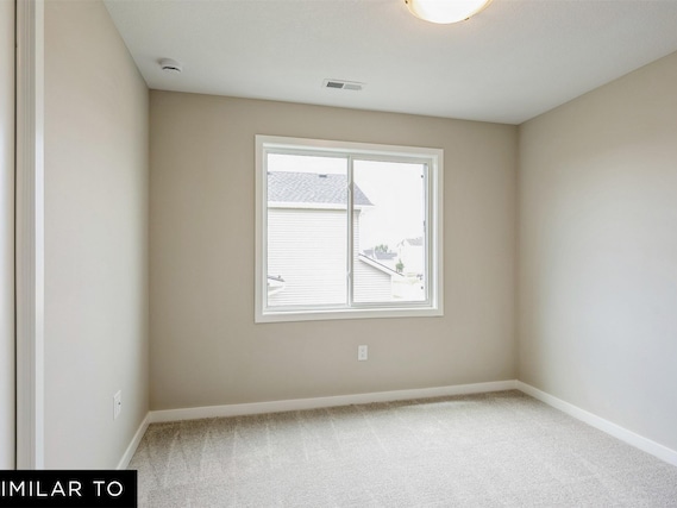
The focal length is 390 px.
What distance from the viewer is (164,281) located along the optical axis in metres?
3.00

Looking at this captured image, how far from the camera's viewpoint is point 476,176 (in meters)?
3.61

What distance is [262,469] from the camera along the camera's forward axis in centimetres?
229

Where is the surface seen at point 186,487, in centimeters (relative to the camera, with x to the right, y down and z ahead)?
(-81, 124, 211)

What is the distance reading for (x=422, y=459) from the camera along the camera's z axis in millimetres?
2372

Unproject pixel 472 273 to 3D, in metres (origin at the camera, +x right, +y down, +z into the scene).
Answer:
(1.25, 0.18, 3.59)

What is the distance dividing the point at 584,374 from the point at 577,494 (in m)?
1.19

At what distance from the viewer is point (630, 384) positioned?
101 inches

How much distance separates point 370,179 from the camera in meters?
3.49

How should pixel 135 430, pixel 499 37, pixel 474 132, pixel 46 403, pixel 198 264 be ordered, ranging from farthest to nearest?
pixel 474 132 > pixel 198 264 > pixel 135 430 > pixel 499 37 > pixel 46 403

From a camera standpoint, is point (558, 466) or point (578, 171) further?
point (578, 171)

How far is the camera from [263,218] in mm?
3174

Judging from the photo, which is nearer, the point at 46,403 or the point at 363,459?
the point at 46,403

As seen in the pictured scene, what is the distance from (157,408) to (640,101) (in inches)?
157

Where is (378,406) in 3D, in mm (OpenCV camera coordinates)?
(338, 1261, 3238)

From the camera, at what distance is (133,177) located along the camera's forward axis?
8.34ft

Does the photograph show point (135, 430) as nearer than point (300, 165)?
Yes

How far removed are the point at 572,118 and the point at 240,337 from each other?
314 centimetres

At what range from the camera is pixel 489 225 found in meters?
3.64

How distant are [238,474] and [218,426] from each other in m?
0.70

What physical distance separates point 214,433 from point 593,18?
3.38m

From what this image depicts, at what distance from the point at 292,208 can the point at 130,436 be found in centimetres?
193

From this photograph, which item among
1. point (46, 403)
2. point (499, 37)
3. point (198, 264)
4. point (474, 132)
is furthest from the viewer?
point (474, 132)
